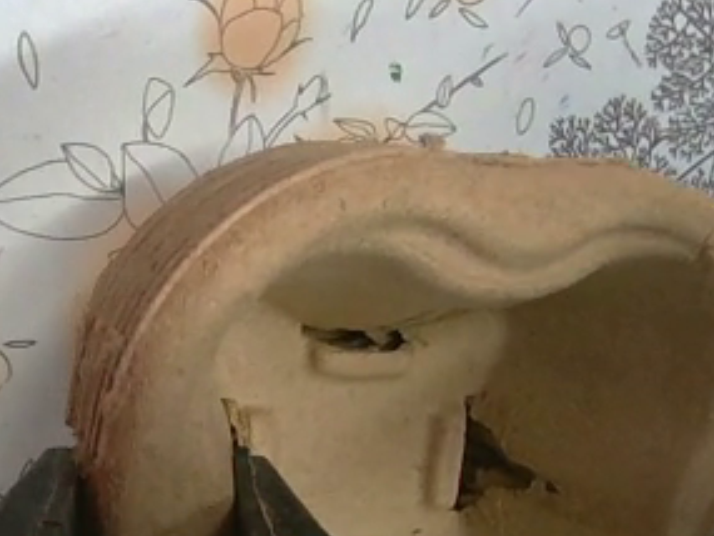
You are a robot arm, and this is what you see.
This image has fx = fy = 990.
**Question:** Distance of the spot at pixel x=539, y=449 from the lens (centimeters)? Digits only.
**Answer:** 17.6

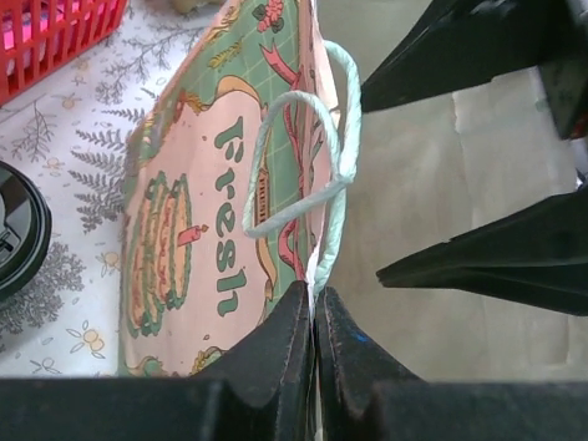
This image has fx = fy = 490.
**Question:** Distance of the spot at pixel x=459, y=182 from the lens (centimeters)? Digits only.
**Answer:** 25.7

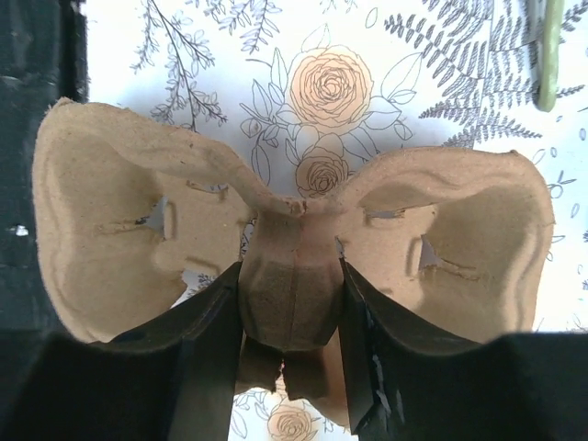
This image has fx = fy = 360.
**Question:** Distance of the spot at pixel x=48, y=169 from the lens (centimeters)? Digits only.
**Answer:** 12.6

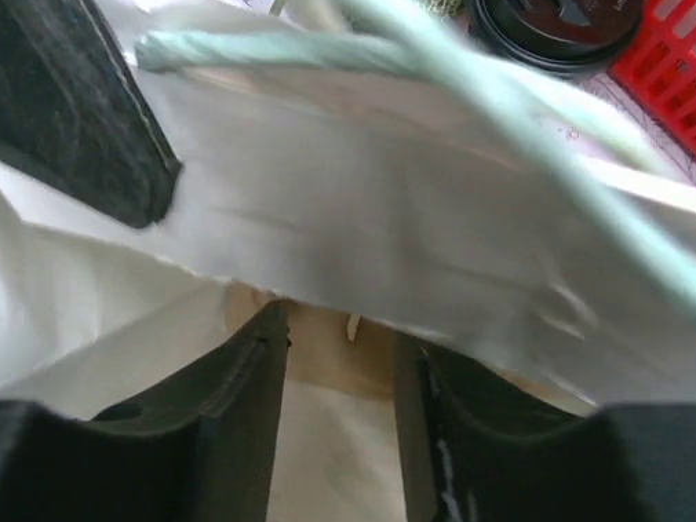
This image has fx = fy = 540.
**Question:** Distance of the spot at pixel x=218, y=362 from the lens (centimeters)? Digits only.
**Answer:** 9.8

